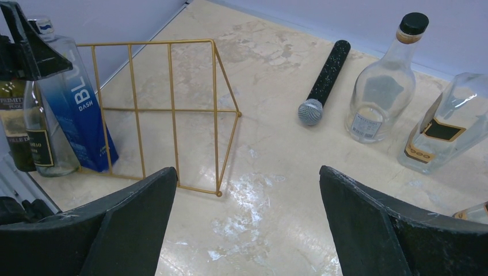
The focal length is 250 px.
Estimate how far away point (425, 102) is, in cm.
51.4
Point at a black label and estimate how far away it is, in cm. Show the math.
Position in the image: (38, 135)
Edges: (36, 130), (44, 166)
Apparent size = sqrt((44 - 36)**2 + (166 - 130)**2) = 37 px
True size ~ 7.8 cm
Depth = focal length * true size / apparent size = 250 * 7.8 / 37 = 52.7 cm
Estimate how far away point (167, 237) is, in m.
0.488
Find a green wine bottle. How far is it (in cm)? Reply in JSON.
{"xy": [12, 87], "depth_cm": 51.1}
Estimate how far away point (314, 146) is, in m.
0.514
